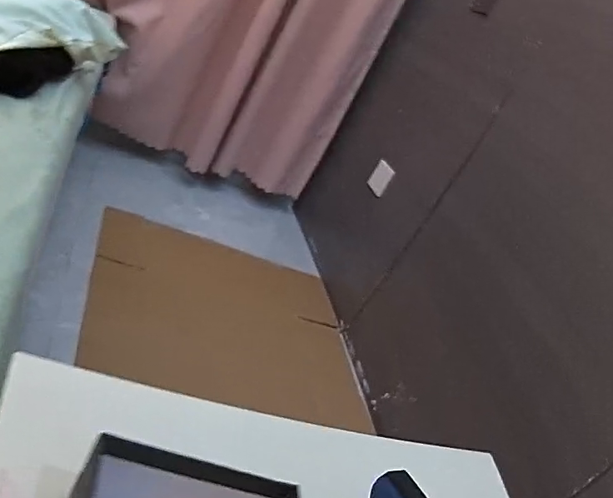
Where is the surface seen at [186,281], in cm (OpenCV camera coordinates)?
(-28.9, 7.7, 122.0)

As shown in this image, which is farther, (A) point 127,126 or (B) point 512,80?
(A) point 127,126

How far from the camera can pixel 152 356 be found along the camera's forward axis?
37.34 inches

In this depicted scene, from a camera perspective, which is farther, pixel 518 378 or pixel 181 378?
pixel 181 378

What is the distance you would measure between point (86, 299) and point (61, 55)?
0.521 meters

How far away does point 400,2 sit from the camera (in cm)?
156.3

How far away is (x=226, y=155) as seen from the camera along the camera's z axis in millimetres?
1677

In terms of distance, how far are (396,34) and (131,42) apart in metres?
0.861

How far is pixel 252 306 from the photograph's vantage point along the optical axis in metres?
1.273

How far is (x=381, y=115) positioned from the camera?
5.165 ft

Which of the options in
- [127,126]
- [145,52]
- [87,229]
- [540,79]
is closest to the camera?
[540,79]

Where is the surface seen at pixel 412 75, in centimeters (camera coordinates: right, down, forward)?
(34.2, -52.7, 148.5)

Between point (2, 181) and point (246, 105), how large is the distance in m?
1.238

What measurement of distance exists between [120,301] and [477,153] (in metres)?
0.879

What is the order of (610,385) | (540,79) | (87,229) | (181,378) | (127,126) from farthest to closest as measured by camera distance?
(127,126)
(87,229)
(540,79)
(181,378)
(610,385)

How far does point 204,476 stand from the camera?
220 mm

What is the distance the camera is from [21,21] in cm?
58.6

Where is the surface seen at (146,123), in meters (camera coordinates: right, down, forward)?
(-0.500, -0.420, 1.583)

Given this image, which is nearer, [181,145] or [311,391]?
[311,391]

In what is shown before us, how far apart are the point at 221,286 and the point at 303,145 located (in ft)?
2.213

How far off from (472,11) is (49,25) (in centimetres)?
112.4

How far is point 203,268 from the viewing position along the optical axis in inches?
51.24

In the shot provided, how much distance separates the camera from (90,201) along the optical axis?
1289mm
